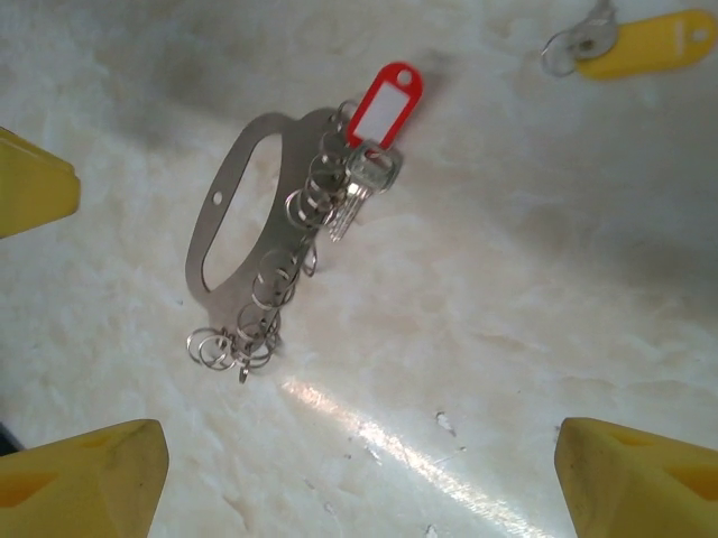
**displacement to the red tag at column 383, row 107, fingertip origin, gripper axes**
right 1.1 centimetres, up 5.3 centimetres and forward 15.0 centimetres

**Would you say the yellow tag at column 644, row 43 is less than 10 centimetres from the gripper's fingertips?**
no

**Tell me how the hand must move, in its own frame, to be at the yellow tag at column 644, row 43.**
right 11.5 centimetres, up 8.0 centimetres and forward 13.0 centimetres

